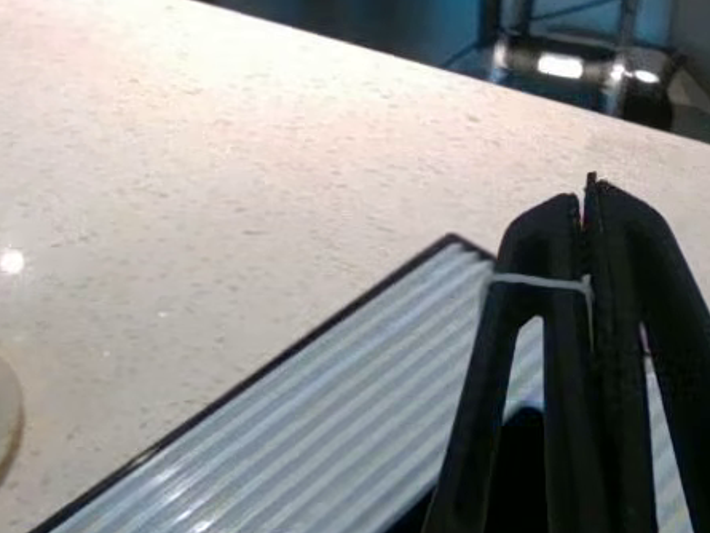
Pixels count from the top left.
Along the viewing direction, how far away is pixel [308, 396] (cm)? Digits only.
23.1
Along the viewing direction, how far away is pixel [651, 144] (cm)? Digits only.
55.6
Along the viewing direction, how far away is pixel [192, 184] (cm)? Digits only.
55.1
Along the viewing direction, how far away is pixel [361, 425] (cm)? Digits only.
22.6
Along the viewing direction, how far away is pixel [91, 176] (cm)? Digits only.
56.0
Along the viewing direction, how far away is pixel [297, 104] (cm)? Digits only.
60.6
